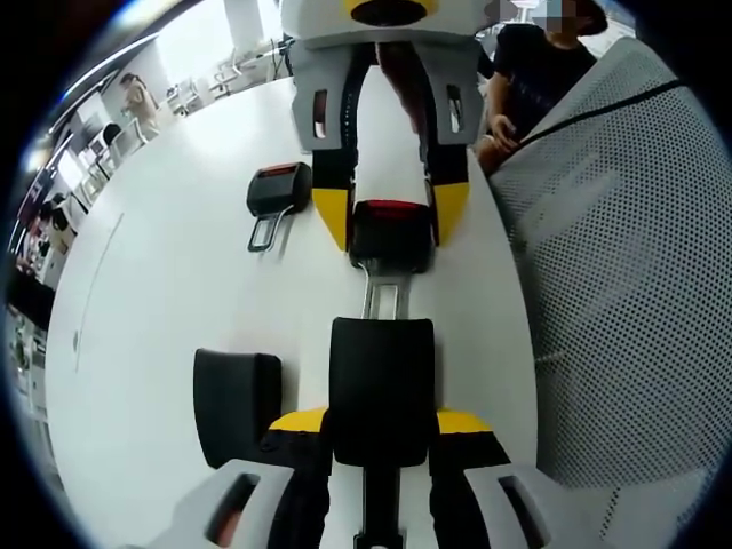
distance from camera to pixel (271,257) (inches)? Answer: I'd estimate 6.5 inches.
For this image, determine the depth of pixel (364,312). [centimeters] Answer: Looks like 14.5 centimeters.
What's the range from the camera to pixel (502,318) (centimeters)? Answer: Its depth is about 14.4 centimeters.
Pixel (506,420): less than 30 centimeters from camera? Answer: Yep
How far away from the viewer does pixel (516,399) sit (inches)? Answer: Looks like 4.8 inches.
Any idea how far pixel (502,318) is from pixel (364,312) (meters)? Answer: My estimate is 0.090 meters.
